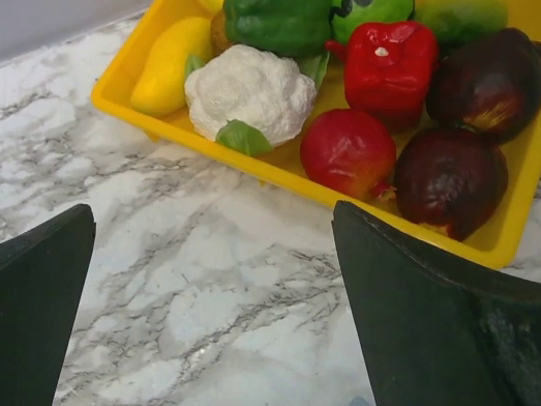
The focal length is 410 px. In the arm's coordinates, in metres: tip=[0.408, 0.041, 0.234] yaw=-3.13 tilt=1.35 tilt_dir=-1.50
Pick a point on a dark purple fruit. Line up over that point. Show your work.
Dark purple fruit: at (451, 173)
Where the gripper would land: (287, 298)
Error right in the picture ≈ 0.127 m
Error up in the picture ≈ 0.067 m
Picture right, in the arm's axes = (cos(yaw), sin(yaw)) = (cos(-3.13), sin(-3.13)) = (-1.000, -0.012)
Picture up, in the arm's axes = (-sin(yaw), cos(yaw)) = (0.012, -1.000)
Move = error right × picture right + error up × picture up = 0.127 × (-1.000, -0.012) + 0.067 × (0.012, -1.000) = (-0.126, -0.069) m
New position = tip + move = (0.408, 0.041) + (-0.126, -0.069) = (0.282, -0.028) m
Distance to move = √((-0.126)² + (-0.069)²) = 0.144 m
Lined up before moving (within 0.02 m)? 0.144 ≥ 0.02, so no
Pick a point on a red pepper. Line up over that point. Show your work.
Red pepper: at (389, 58)
Where the gripper would land: (287, 298)
Error right in the picture ≈ 0.100 m
Error up in the picture ≈ 0.153 m
Picture right, in the arm's axes = (cos(yaw), sin(yaw)) = (cos(-3.13), sin(-3.13)) = (-1.000, -0.012)
Picture up, in the arm's axes = (-sin(yaw), cos(yaw)) = (0.012, -1.000)
Move = error right × picture right + error up × picture up = 0.100 × (-1.000, -0.012) + 0.153 × (0.012, -1.000) = (-0.098, -0.154) m
New position = tip + move = (0.408, 0.041) + (-0.098, -0.154) = (0.310, -0.113) m
Distance to move = √((-0.098)² + (-0.154)²) = 0.183 m
Lined up before moving (within 0.02 m)? 0.183 ≥ 0.02, so no
